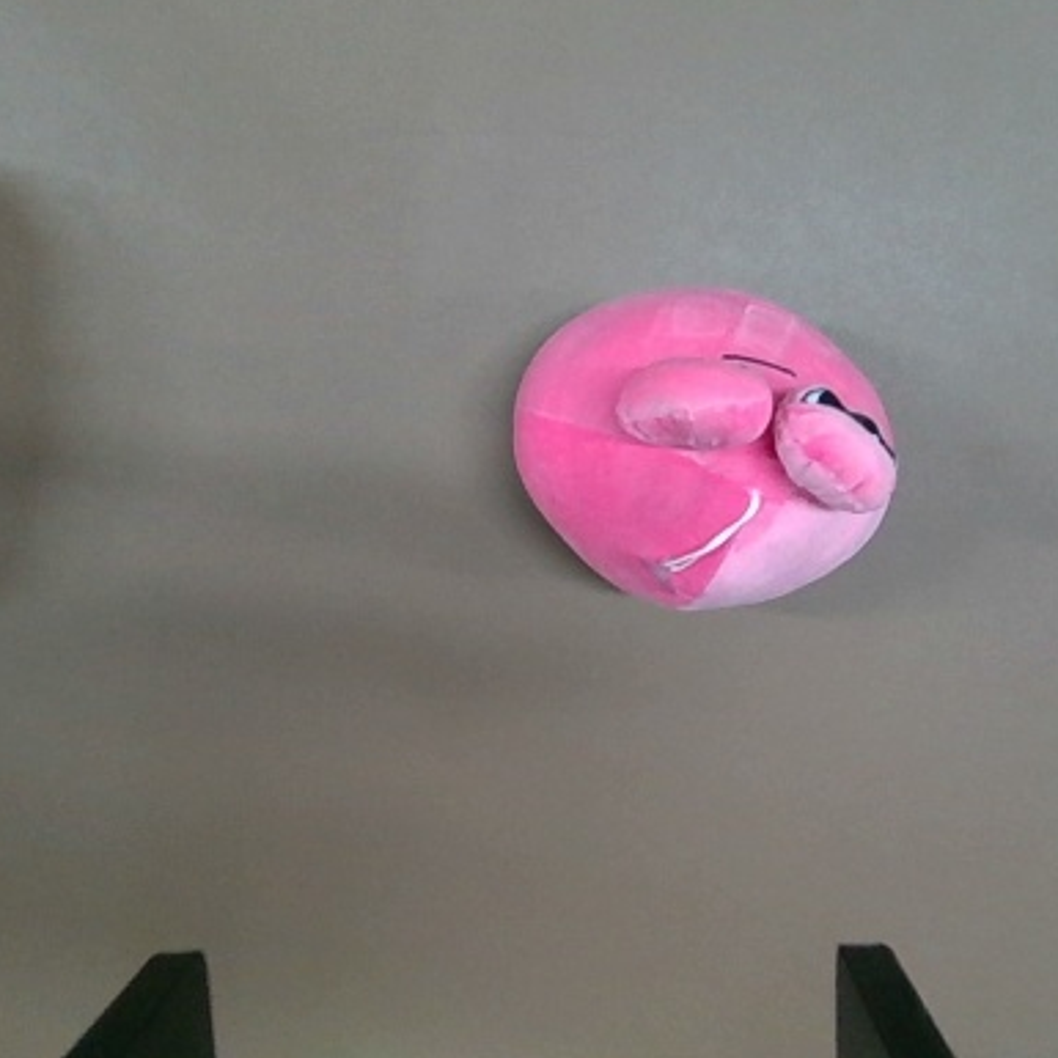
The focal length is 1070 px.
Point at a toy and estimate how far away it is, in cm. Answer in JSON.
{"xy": [707, 454], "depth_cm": 44.7}
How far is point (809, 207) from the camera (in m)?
0.57
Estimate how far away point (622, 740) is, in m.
0.64
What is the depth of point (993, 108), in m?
0.55
